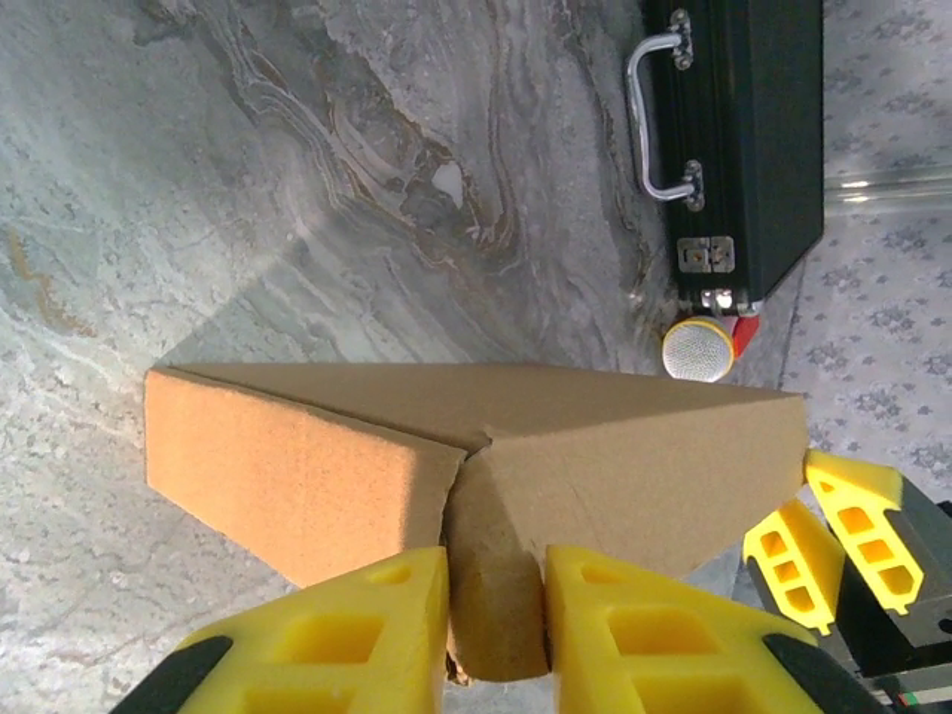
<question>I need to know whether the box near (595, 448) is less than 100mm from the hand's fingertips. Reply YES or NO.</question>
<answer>YES</answer>
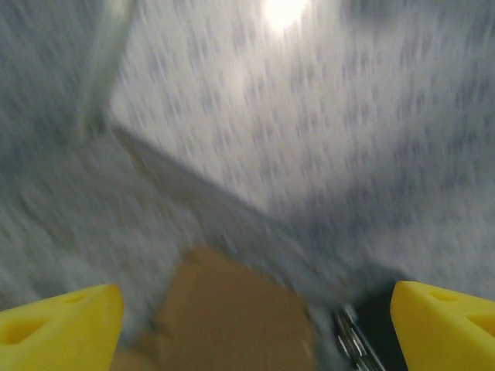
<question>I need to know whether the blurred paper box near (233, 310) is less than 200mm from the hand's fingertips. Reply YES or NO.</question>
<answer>NO</answer>
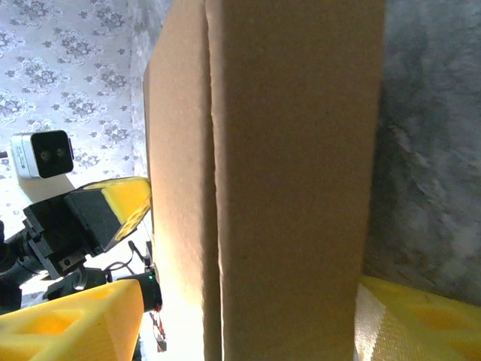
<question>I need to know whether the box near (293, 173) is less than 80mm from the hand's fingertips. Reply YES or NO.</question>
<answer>YES</answer>
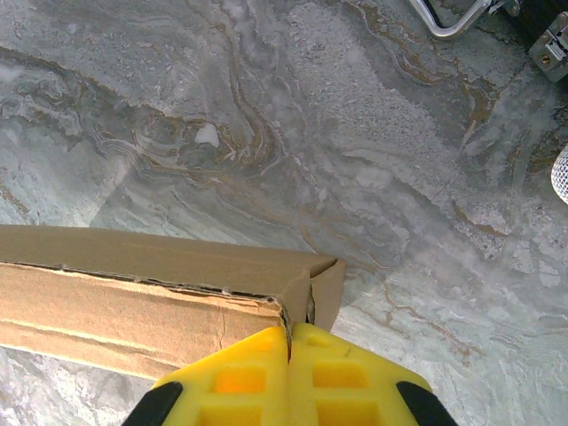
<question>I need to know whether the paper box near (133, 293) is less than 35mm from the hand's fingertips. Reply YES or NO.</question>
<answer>NO</answer>
